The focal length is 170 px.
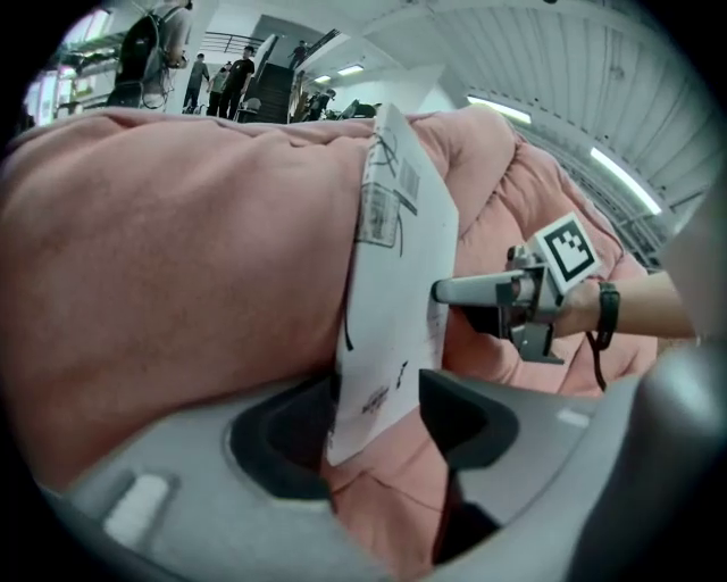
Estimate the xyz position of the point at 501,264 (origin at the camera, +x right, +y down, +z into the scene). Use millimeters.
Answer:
(219, -43, 243)

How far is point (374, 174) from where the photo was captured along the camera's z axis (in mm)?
91

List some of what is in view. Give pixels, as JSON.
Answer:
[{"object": "book", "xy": [399, 262]}]

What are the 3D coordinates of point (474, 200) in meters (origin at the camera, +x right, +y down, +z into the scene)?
(0.152, -0.131, 0.210)

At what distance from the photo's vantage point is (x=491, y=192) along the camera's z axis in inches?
9.06

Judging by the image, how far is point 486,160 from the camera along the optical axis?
19.4cm

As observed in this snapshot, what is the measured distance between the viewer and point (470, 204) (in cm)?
21.2

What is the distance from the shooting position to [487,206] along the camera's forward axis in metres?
0.240

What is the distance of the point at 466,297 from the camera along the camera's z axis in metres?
0.145

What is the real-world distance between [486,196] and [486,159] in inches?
2.27

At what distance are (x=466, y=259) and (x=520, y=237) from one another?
0.125m

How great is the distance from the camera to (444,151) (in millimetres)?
166

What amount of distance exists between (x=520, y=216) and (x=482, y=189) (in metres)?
0.112

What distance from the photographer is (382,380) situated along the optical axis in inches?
4.78

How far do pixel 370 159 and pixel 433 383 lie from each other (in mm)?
130
